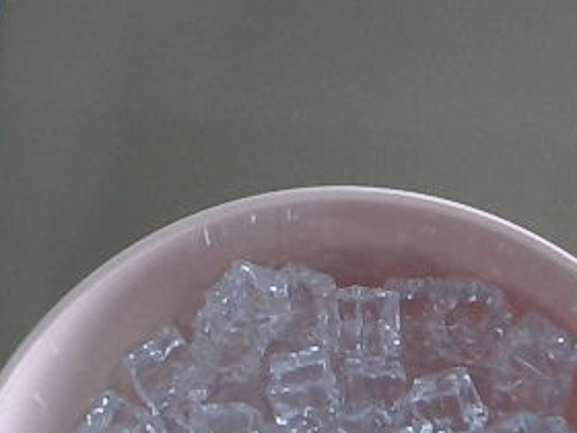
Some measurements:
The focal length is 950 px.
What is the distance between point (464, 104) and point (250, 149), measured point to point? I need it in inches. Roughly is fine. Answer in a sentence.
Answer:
The 3D distance between point (464, 104) and point (250, 149) comes to 3 in.
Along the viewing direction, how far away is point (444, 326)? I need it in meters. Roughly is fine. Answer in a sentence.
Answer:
The depth of point (444, 326) is 0.29 m.
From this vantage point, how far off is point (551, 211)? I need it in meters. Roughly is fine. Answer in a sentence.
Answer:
Point (551, 211) sits 0.33 m from the camera.
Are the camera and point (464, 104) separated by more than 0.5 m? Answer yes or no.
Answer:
no
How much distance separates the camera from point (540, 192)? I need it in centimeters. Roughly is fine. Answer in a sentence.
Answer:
The distance between the lens and point (540, 192) is 33 cm.
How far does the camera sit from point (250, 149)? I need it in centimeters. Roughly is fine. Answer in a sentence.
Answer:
Looking through the camera, point (250, 149) is about 34 cm away.
